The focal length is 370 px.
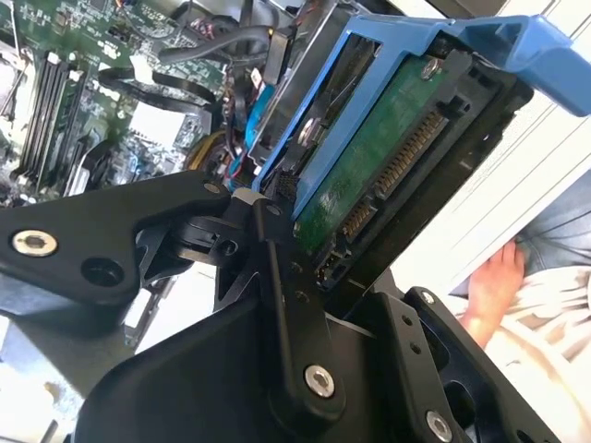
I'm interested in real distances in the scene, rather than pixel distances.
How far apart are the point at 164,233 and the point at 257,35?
0.360 ft

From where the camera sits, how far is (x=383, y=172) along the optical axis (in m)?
0.097

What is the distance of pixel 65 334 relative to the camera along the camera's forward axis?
6.3cm

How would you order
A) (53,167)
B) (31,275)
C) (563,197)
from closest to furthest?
(31,275) → (53,167) → (563,197)

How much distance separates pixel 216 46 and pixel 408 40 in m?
0.104

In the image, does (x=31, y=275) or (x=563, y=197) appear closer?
(x=31, y=275)

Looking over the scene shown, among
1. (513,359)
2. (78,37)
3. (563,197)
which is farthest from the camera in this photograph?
(563,197)

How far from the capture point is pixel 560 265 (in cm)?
68.2

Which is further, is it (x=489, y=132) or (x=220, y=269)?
(x=220, y=269)

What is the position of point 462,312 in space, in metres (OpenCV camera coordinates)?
(0.307, 0.168, 0.666)

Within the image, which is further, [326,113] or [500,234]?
[500,234]

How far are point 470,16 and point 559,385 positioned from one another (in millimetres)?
655

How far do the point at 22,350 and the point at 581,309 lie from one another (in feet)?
2.677

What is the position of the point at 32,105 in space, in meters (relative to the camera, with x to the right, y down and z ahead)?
(-0.257, -0.113, 0.354)

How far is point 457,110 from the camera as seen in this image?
0.084 metres

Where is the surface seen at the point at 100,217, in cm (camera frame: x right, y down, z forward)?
(-4.1, -0.1, 7.7)

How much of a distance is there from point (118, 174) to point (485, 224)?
1.472 feet

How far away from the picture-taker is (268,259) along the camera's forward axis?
89mm

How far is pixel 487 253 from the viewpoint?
494mm

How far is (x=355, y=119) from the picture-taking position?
11.7cm

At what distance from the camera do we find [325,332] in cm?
7.6

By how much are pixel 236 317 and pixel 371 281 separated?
0.045 meters

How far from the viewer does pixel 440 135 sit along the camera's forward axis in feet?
0.284
